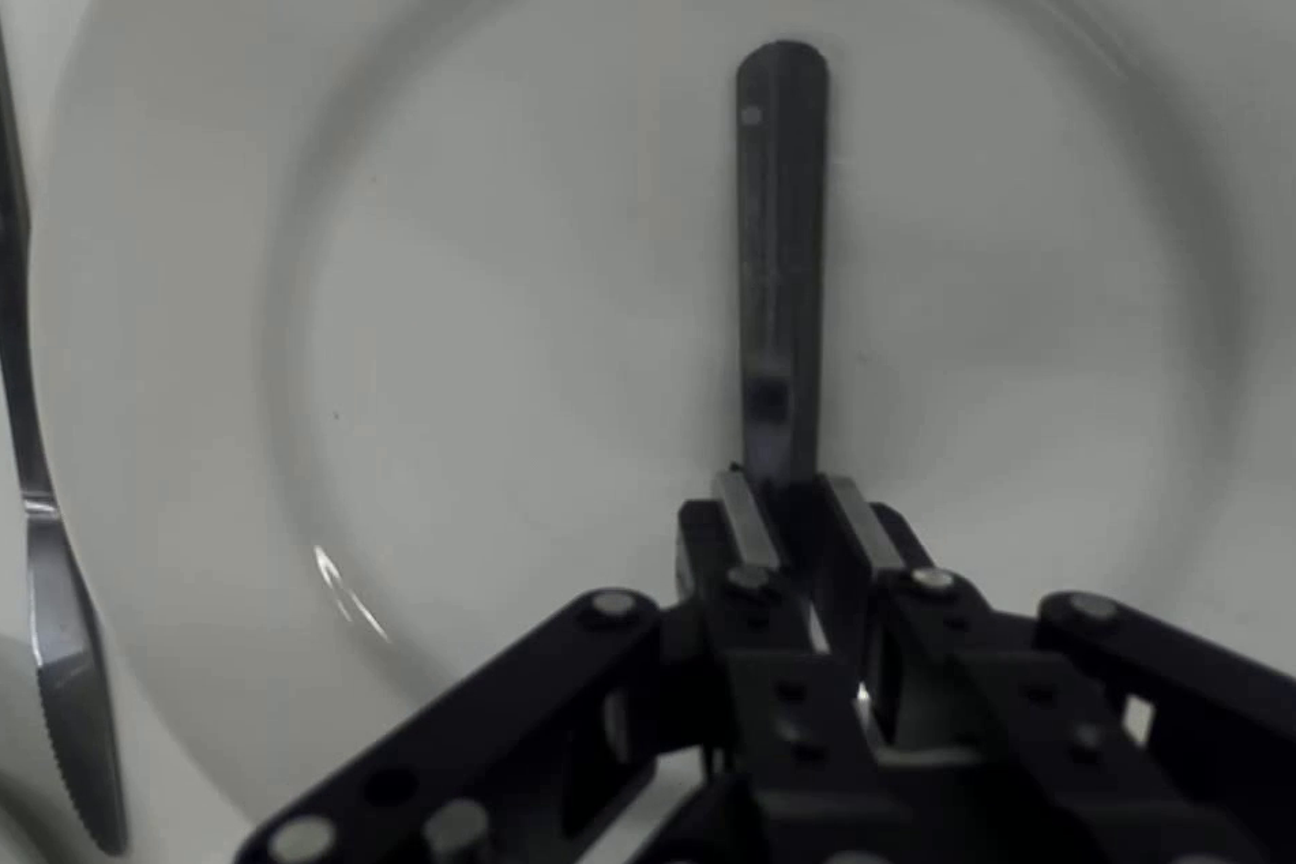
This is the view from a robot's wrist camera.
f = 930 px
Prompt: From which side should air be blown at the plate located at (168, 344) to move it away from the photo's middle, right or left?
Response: right

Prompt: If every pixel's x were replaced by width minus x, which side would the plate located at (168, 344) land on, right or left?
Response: right

